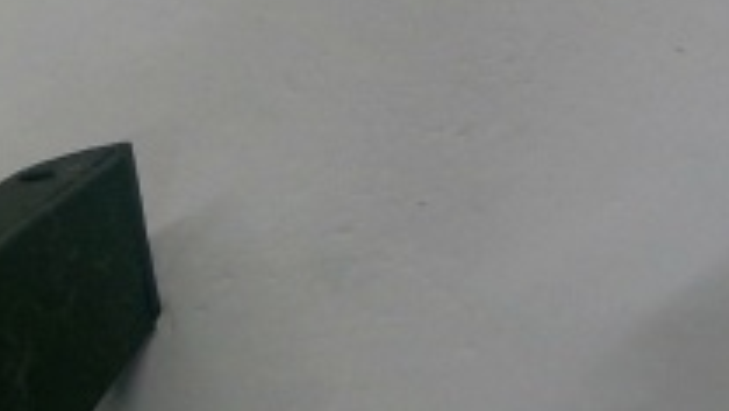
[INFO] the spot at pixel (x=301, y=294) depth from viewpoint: 3.8 inches.
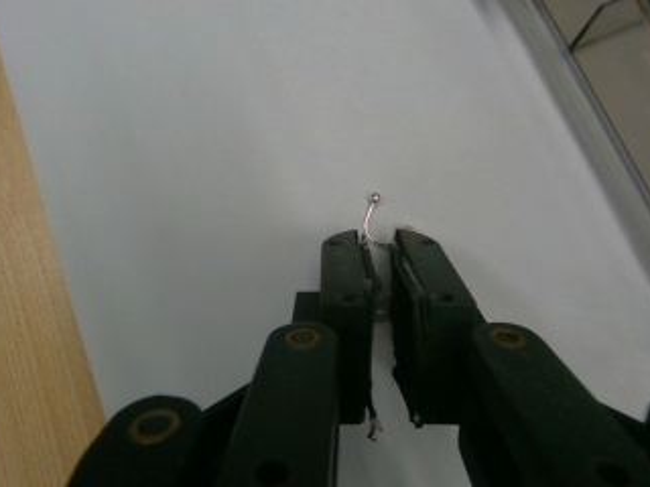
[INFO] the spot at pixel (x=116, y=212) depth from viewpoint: 4.9 inches.
